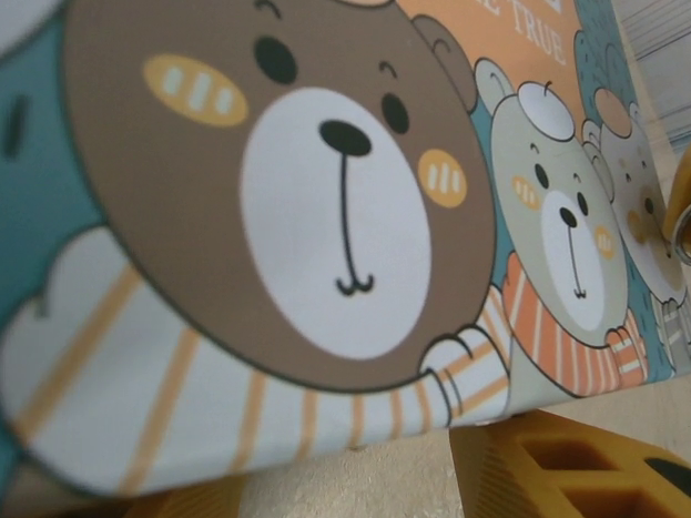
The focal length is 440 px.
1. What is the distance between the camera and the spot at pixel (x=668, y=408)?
278 millimeters
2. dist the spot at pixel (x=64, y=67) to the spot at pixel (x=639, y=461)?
85 millimeters
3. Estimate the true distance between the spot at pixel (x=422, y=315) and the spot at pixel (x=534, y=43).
65 millimeters
